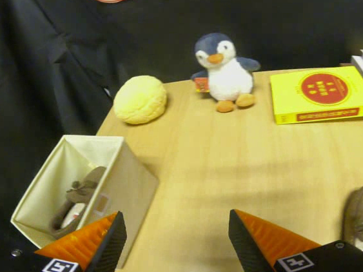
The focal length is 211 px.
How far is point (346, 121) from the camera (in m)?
0.39
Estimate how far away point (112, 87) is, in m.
1.02
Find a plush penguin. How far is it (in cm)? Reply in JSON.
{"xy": [224, 73], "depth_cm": 50.6}
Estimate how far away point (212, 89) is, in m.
0.55
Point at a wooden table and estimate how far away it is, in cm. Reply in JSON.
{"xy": [233, 172], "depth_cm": 42.3}
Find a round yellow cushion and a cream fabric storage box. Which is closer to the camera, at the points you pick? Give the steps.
Round yellow cushion: pixel (141, 99), depth ≈ 57.0 cm
Cream fabric storage box: pixel (127, 183), depth ≈ 34.8 cm
Comparison: 34.8 < 57.0
Answer: cream fabric storage box
